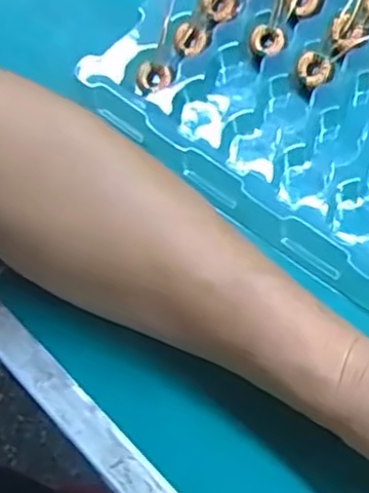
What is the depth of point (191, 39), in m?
0.399
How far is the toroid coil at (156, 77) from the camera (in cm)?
39.6
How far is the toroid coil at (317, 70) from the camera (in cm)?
39.4
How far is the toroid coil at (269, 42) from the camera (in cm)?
40.5
